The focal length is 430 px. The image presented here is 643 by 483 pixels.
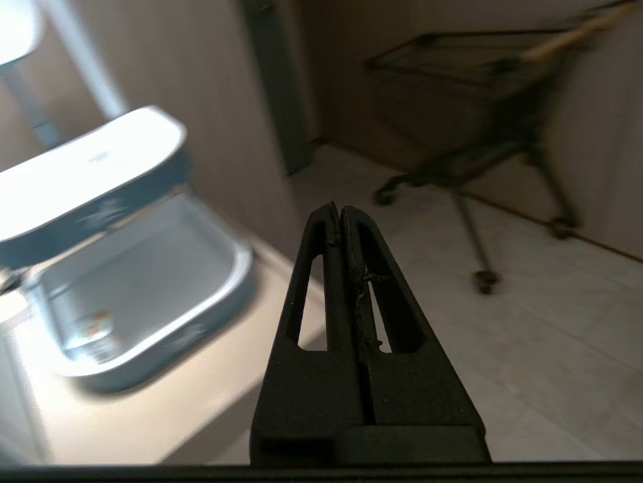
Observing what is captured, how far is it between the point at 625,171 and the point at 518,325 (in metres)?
0.72

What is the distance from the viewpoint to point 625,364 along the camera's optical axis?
157.8cm

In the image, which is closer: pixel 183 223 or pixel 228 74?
pixel 183 223

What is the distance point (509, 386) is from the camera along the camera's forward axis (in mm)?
1556

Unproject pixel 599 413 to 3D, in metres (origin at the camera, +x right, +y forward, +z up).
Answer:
(0.915, 1.468, -0.566)

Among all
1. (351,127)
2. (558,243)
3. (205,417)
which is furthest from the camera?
(351,127)

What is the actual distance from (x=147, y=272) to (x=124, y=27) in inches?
22.56

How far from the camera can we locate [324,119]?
268.9cm

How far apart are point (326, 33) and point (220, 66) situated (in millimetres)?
1271

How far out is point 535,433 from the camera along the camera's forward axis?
4.705 feet

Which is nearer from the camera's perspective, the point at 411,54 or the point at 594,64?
the point at 594,64

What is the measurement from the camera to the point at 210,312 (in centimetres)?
69.4

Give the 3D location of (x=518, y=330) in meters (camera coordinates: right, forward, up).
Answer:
(0.752, 1.707, -0.341)

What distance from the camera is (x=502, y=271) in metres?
1.92

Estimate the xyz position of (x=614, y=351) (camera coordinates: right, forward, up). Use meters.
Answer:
(1.058, 1.617, -0.397)

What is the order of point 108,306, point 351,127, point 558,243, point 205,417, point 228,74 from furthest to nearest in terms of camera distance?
point 351,127 → point 558,243 → point 228,74 → point 108,306 → point 205,417

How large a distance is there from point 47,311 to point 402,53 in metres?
1.83

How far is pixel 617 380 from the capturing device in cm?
154.1

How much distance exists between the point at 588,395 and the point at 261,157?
1.35 metres

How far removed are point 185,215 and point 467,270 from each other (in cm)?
139.6

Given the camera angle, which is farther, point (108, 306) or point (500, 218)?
point (500, 218)

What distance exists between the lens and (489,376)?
158.6 centimetres

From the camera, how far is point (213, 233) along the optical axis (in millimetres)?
833
